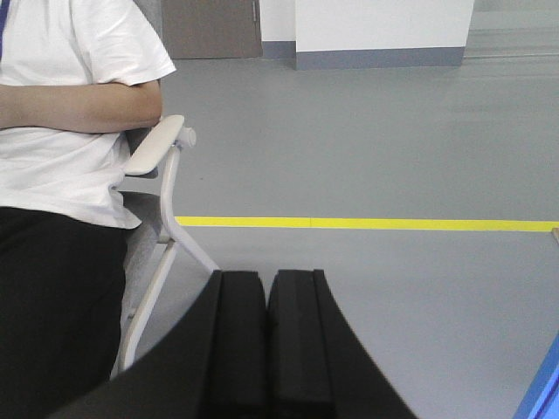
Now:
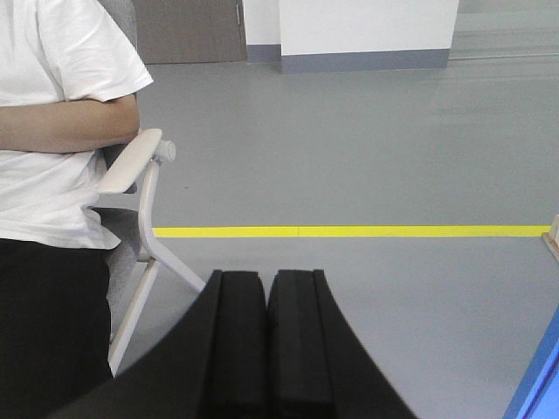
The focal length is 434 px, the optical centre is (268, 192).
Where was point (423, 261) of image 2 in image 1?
[433, 253]
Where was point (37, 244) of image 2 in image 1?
[64, 217]
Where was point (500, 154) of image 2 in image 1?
[514, 152]
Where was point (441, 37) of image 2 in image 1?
[457, 34]
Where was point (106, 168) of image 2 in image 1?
[129, 151]
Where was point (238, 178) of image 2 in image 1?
[252, 170]
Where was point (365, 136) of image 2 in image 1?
[378, 132]
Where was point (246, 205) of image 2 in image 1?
[260, 196]
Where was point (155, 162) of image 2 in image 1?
[177, 148]
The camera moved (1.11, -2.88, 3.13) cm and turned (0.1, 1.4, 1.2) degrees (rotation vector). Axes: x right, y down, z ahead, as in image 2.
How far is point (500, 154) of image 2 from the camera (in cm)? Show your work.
Same point in image 1: (514, 152)
Lens distortion: small
Corrected for the turn = (514, 152) rotated by (-0.1, -1.4, -1.2) degrees = (499, 148)
Disparity in y = 148 - 154 = -6 px, too small to triangulate
Depth ≈ 183.0 cm
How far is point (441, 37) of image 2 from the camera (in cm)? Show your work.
Same point in image 1: (457, 34)
Lens distortion: small
Corrected for the turn = (457, 34) rotated by (-0.1, -1.4, -1.2) degrees = (441, 33)
Disparity in y = 33 - 37 = -4 px, too small to triangulate
Depth ≈ 257.6 cm
